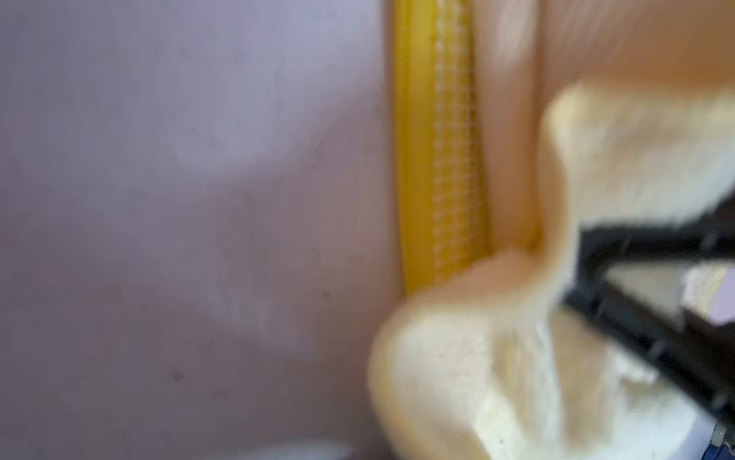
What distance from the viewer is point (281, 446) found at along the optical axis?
0.234 feet

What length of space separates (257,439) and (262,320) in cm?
2.1

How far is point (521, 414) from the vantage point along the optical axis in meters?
0.08

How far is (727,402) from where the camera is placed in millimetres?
70

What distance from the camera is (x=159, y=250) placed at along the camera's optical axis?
5.2 centimetres

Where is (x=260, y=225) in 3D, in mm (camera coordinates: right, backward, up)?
(-14, -56, 1)

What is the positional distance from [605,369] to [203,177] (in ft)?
0.30

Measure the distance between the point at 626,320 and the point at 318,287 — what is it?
66 millimetres

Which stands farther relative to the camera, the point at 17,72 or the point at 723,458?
the point at 723,458

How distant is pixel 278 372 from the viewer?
67 mm

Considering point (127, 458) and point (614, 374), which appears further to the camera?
point (614, 374)

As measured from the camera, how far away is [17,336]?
0.159 ft

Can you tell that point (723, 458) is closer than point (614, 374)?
No

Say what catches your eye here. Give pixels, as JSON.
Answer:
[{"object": "cloth", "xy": [657, 107]}]

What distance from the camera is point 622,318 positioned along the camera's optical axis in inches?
2.99

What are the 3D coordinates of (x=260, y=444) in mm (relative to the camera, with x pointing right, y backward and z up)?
(-18, -69, -34)

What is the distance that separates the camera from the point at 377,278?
0.07 m

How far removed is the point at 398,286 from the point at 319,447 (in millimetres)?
33
